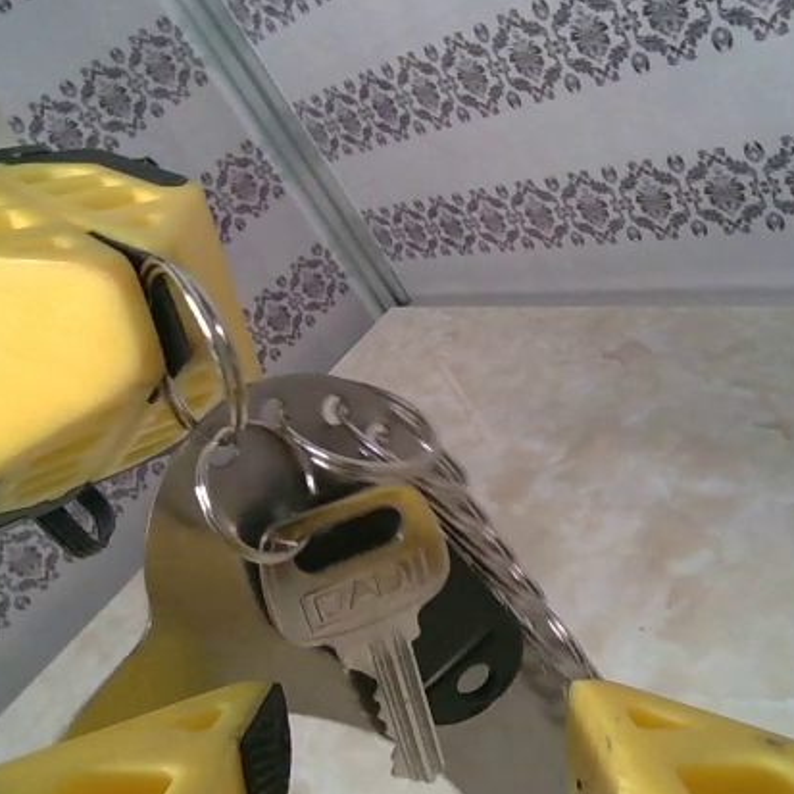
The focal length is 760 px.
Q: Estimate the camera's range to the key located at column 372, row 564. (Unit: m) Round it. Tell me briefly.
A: Estimated at 0.10 metres.
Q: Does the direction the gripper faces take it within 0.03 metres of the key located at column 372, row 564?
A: Yes.
